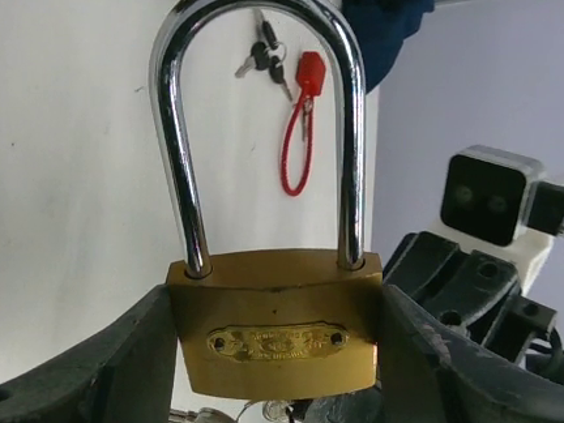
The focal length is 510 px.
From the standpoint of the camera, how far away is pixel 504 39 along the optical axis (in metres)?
0.765

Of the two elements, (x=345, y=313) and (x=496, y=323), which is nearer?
(x=345, y=313)

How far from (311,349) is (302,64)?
406mm

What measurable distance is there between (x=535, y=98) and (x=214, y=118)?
558 millimetres

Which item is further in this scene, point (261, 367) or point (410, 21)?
point (410, 21)

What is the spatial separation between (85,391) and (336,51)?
0.080 m

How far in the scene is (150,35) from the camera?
0.308 m

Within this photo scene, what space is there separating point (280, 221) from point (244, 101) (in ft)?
0.386

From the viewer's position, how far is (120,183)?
0.936ft

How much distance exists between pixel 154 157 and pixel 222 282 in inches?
7.83

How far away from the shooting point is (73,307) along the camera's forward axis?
0.255m

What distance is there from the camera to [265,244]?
444 mm

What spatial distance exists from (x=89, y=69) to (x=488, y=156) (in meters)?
0.207

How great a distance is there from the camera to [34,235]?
234 millimetres

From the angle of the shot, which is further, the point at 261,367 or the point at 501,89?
the point at 501,89

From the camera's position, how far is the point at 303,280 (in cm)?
12.9

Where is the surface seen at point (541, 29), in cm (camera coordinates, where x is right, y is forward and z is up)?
(37.8, 74.5, 26.6)

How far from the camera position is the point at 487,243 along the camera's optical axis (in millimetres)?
254

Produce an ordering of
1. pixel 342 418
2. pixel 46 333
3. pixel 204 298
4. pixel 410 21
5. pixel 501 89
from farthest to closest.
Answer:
pixel 501 89 → pixel 410 21 → pixel 46 333 → pixel 342 418 → pixel 204 298

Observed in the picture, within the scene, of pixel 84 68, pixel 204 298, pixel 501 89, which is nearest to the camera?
pixel 204 298

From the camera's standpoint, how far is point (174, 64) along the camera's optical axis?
0.348 ft

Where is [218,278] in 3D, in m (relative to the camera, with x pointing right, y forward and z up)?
(-0.016, 0.131, -0.017)

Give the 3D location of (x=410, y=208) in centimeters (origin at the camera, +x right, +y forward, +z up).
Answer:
(19.9, 78.9, 0.5)
